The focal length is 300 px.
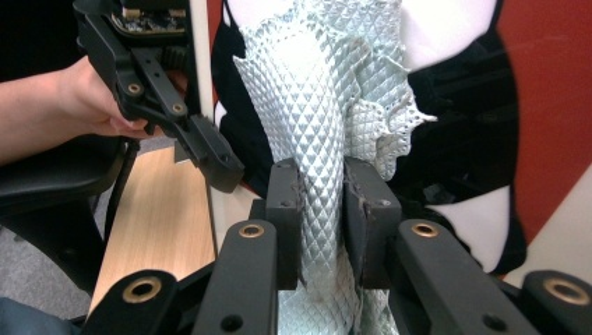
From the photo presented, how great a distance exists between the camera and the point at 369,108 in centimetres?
9.0

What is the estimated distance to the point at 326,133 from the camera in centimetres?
8.9

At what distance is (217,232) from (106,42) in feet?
0.416

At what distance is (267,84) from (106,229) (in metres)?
0.372

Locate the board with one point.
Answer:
(552, 84)

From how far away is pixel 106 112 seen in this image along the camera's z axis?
0.204m

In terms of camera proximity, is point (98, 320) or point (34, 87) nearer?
point (98, 320)

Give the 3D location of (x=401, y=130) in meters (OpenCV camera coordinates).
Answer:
(0.031, -0.011, 0.087)

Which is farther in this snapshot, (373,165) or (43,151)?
(43,151)

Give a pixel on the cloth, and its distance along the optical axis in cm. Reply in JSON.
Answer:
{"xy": [313, 90], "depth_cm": 8.7}

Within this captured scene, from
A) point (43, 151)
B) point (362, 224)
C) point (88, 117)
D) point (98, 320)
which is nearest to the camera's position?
point (98, 320)

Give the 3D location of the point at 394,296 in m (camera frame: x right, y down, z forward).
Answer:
(0.023, 0.030, 0.070)

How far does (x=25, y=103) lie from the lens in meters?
0.240

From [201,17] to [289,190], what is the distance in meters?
0.095

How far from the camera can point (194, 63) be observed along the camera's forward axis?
0.145 m

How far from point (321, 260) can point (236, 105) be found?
8.3cm

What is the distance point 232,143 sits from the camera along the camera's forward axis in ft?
0.504

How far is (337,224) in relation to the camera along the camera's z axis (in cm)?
8.9

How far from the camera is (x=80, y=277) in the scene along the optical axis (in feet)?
1.331
